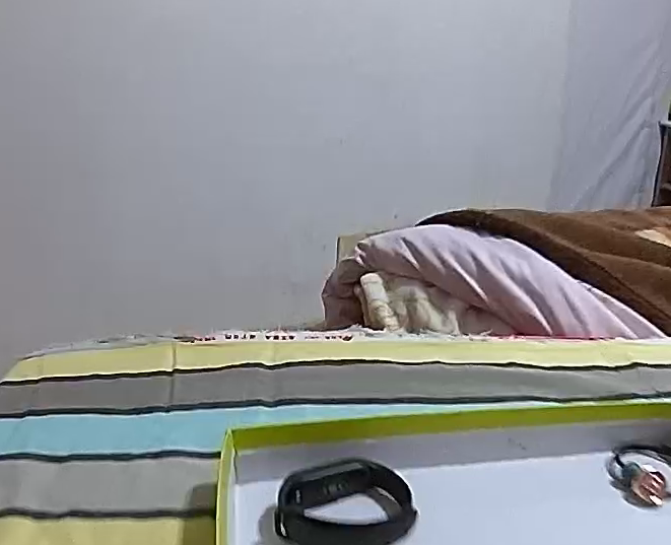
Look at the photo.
Would you say the point at (473,324) or the point at (101,383) is farther from the camera?
Answer:
The point at (473,324) is more distant.
Give the 3D distance separating the point at (104,485) and the point at (486,99). (in meters)
Answer:
Best guess: 1.604 m.
What's the camera depth reading for the point at (486,99) in meters?
Answer:
The point at (486,99) sits about 1.690 m away.
